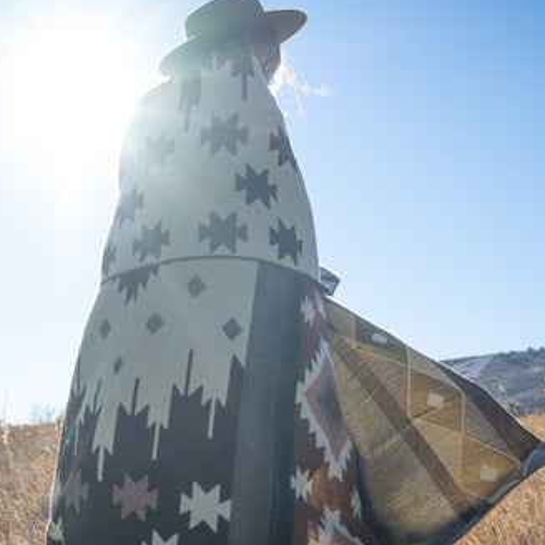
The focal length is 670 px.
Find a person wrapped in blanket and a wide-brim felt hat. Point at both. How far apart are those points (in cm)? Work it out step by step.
Person wrapped in blanket: pixel (251, 376), depth ≈ 148.0 cm
Wide-brim felt hat: pixel (231, 22), depth ≈ 174.5 cm
Difference in the image plane ≈ 90.5 cm
Depth difference = 174.5 − 148.0 = 26.5 cm
Straight-line distance = √(difference in the image plane² + depth difference²) = √(90.5² + 26.5²) = 94.3 cm
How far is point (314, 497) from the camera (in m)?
1.461
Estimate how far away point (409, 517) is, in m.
1.638
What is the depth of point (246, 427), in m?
1.440
